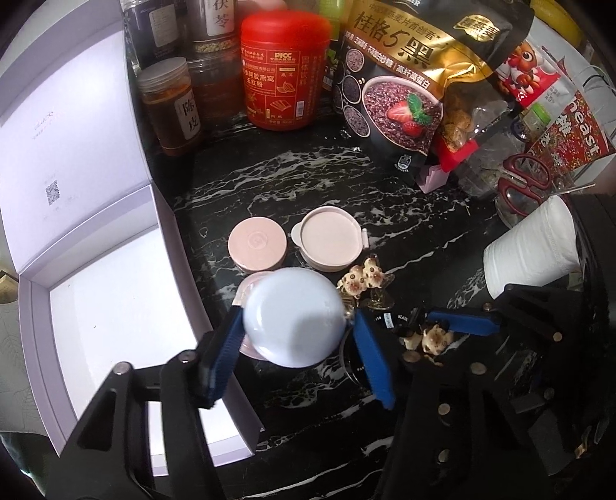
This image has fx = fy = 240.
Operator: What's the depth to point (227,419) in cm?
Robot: 15.1 centimeters
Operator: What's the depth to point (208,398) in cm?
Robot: 6.2 centimeters
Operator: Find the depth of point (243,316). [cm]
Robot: 10.8 centimeters
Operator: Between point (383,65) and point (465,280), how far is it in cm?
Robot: 25.2 centimeters
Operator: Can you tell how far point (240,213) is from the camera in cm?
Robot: 23.3 centimeters
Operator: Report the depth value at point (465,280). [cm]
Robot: 22.3 centimeters
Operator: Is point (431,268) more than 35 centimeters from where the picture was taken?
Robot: no
